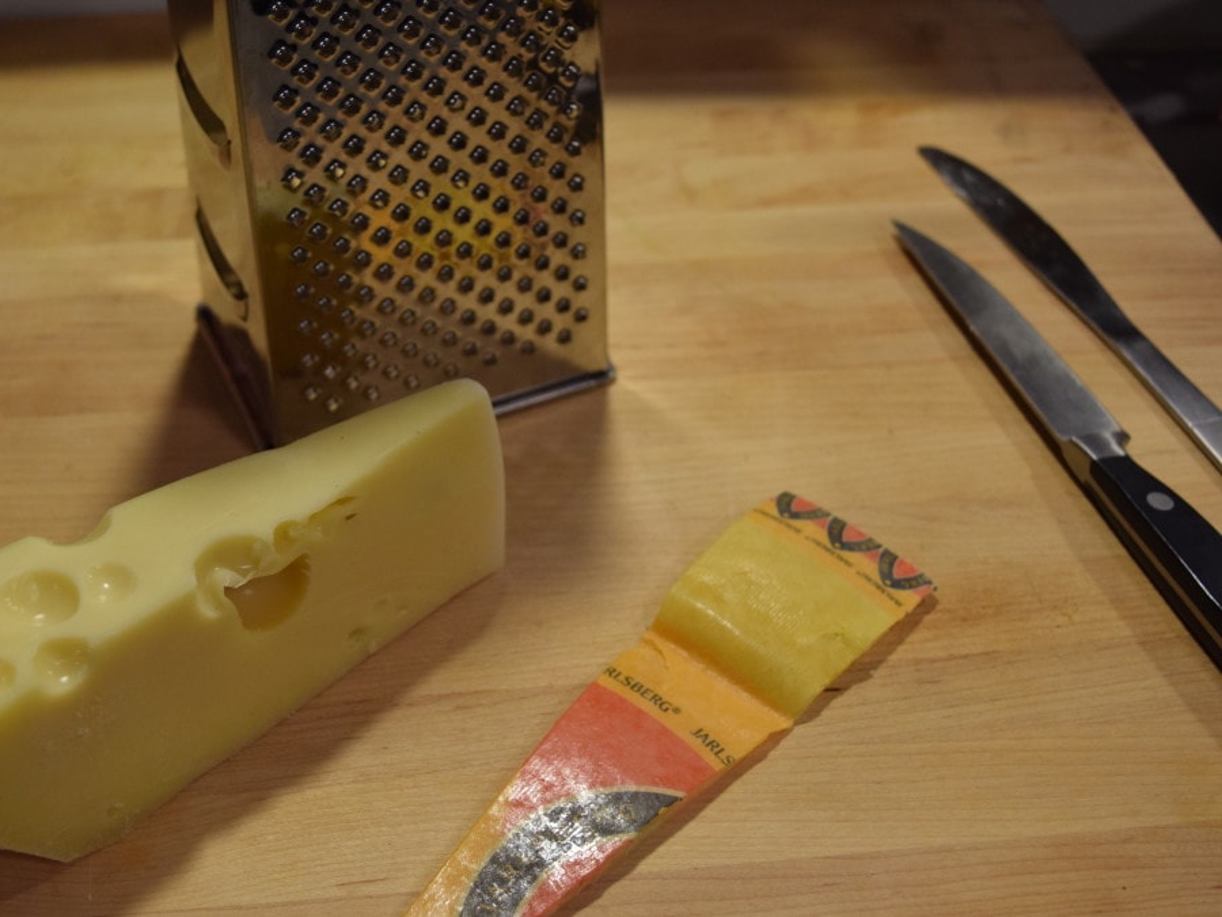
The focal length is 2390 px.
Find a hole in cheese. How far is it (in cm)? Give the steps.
Position in the image: (251, 580)
Edges: (194, 572), (307, 588)
Size in pixels = sqrt((307 - 194)^2 + (588 - 572)^2) = 114 px
True size: about 2.3 cm
Distance from the camera = focal length * true size / size in pixels = 2390 * 2.3 / 114 = 48.2 cm
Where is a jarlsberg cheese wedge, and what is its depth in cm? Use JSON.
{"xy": [178, 621], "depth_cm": 46.8}
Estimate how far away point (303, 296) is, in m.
0.539
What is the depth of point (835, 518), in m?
0.540
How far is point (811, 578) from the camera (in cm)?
51.7
